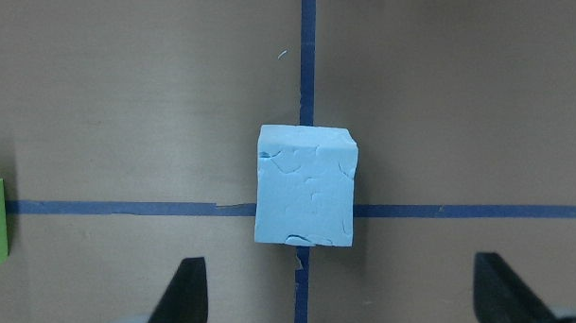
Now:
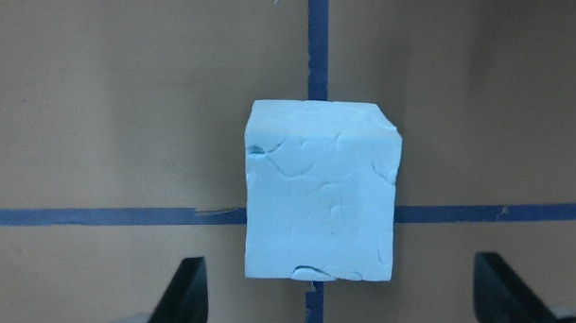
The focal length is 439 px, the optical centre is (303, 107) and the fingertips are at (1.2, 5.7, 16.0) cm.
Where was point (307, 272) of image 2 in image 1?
[296, 239]
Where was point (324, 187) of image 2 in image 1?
[307, 180]
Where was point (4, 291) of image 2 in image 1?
[68, 265]
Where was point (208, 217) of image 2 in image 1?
[225, 210]
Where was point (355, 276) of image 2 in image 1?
[327, 242]
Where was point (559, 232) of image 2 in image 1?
[482, 226]
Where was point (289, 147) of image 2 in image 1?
[286, 153]
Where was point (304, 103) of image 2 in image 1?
[296, 127]
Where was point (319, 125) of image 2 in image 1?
[306, 140]
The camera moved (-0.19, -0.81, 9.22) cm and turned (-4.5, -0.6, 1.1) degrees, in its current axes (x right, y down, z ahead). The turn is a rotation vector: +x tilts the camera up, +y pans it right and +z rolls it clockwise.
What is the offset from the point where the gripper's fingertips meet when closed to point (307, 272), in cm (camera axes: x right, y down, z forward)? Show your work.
In image 1: (296, 239)
Lens distortion: small
Without the rotation = (296, 239) rotated by (4.5, 0.6, -1.1) degrees = (303, 202)
Parallax in y = 202 - 272 = -70 px
Pixels from centre = 202 - 107 = 95 px
Depth = (focal length × move down - pixels from centre × move ahead) / parallax = (439 × (-0.81) - 95 × 9.22) / (-70) = (-355.59 - 875.9) / (-70) = -1231.49 / (-70) = 17.6 cm
Right of the camera = (x - centre x) × depth / focal length = (307 - 303) × 17.6 / 439 = 0.2 cm
Down from the camera = (y - centre y) × depth / focal length = (272 - 107) × 17.6 / 439 = 6.6 cm
Offset = (right, down, depth) - fingertips = (0.2, 6.6, 17.6) - (1.2, 5.7, 16.0) = (-1.0, 0.9, 1.6) cm
Between the fingers? maybe
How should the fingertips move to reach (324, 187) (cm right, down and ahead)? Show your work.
In image 1: (307, 180)
Lens distortion: small
Without the rotation = (307, 180) rotated by (4.5, 0.6, -1.1) degrees = (313, 145)
Parallax in y = 145 - 187 = -42 px
Pixels from centre = 145 - 107 = 38 px
Depth = (focal length × move down - pixels from centre × move ahead) / parallax = (439 × (-0.81) - 38 × 9.22) / (-42) = (-355.59 - 350.36) / (-42) = -705.95 / (-42) = 16.8 cm
Right of the camera = (x - centre x) × depth / focal length = (324 - 303) × 16.8 / 439 = 0.8 cm
Down from the camera = (y - centre y) × depth / focal length = (187 - 107) × 16.8 / 439 = 3.1 cm
Offset = (right, down, depth) - fingertips = (0.8, 3.1, 16.8) - (1.2, 5.7, 16.0) = (-0.4, -2.6, 0.8) cm
Between the fingers? no
